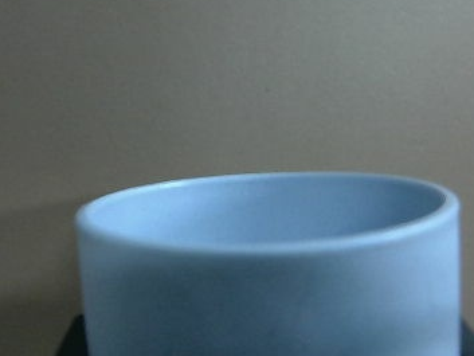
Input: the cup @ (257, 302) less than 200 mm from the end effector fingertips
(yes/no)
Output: Yes.
